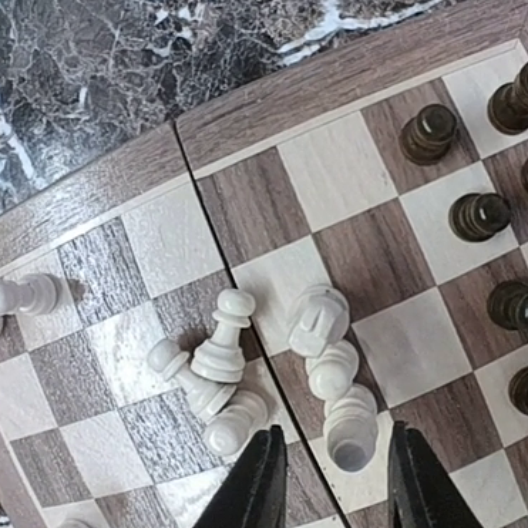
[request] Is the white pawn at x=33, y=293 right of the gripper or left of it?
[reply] left
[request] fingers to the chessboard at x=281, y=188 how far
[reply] 8.5 centimeters
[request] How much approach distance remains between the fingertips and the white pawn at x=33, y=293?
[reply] 5.4 centimeters
